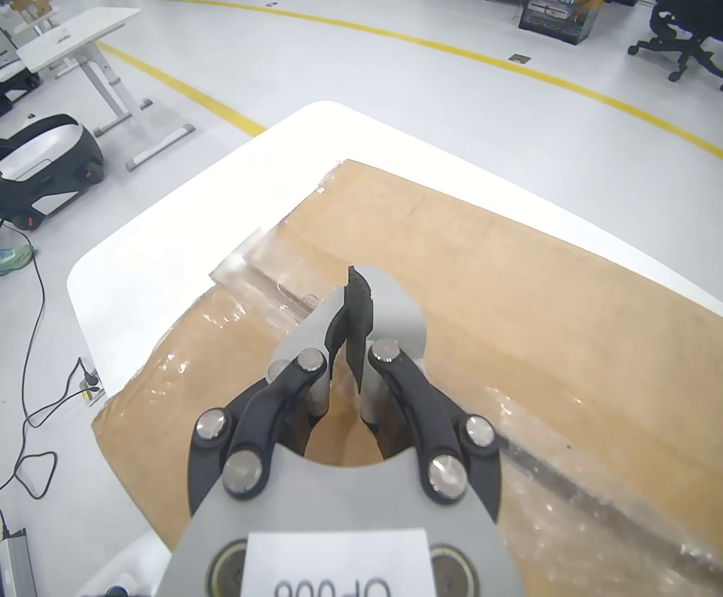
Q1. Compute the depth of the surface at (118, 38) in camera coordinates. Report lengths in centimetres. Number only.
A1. 306.2

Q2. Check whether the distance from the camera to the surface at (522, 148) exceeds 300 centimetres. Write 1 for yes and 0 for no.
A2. 0

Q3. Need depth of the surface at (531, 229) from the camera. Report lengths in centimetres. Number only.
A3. 16.1

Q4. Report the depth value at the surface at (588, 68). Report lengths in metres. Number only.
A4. 1.580

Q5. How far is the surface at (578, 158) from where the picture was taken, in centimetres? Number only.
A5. 122.4

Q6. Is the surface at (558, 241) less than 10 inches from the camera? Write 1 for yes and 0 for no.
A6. 1

